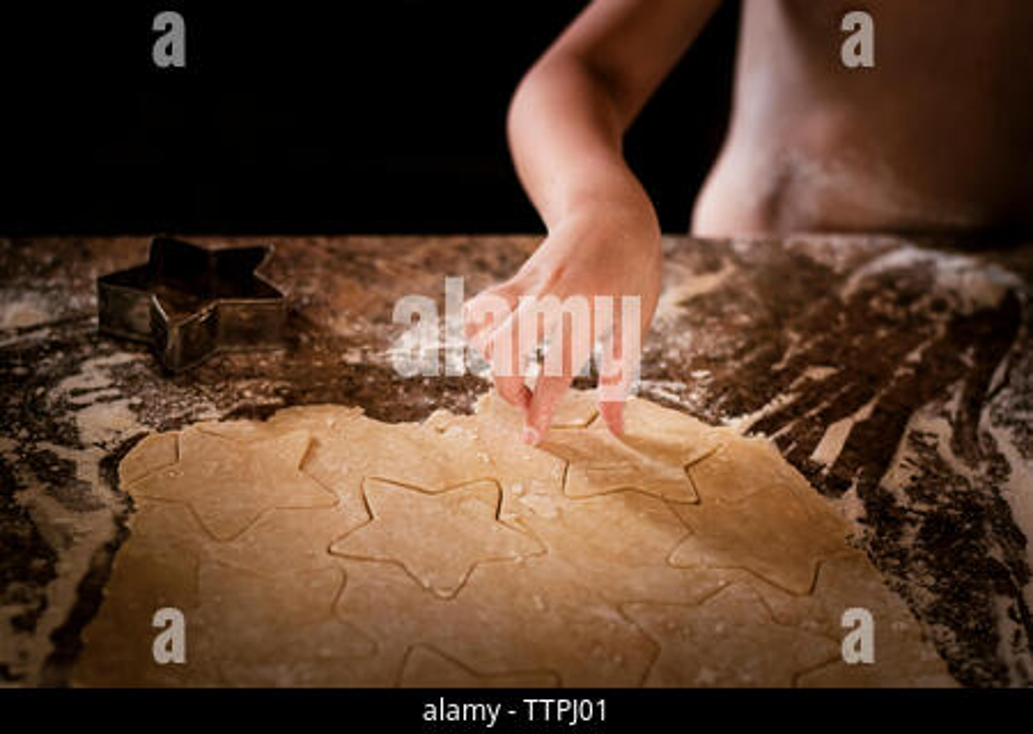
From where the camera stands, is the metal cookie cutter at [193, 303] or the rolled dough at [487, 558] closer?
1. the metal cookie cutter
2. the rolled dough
2
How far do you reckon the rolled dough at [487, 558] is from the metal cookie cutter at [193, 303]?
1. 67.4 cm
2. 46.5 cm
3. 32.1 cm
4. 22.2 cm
4
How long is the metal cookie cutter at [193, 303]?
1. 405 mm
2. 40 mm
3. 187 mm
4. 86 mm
4
